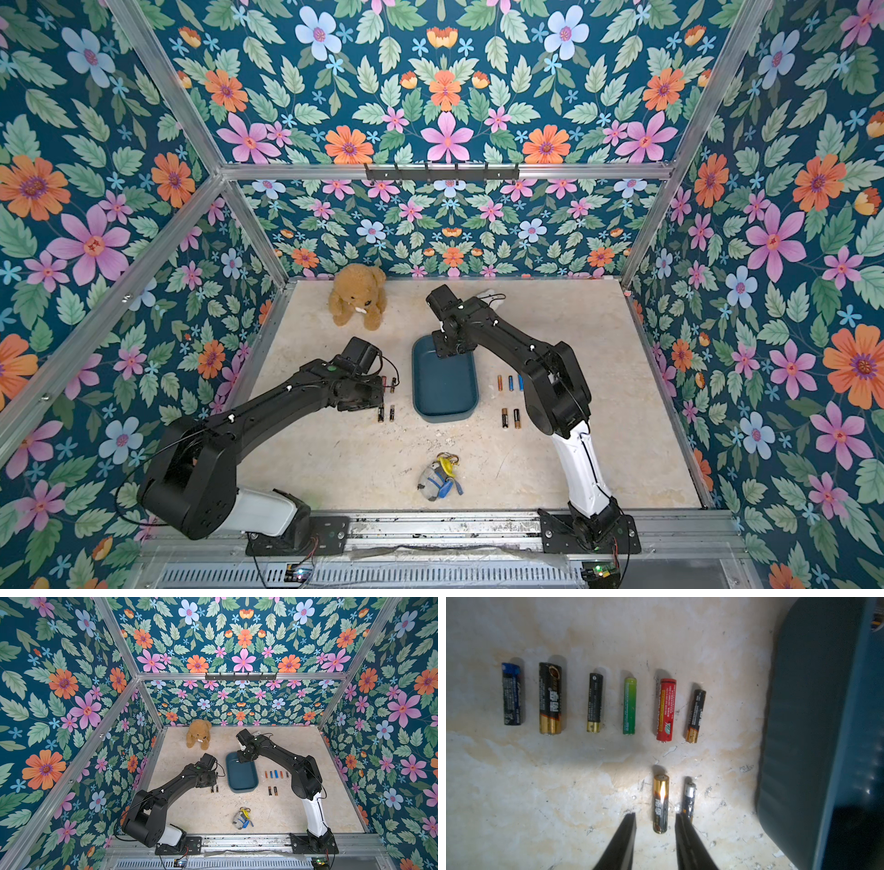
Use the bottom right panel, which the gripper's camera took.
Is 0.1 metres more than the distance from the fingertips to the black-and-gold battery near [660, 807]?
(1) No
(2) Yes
2
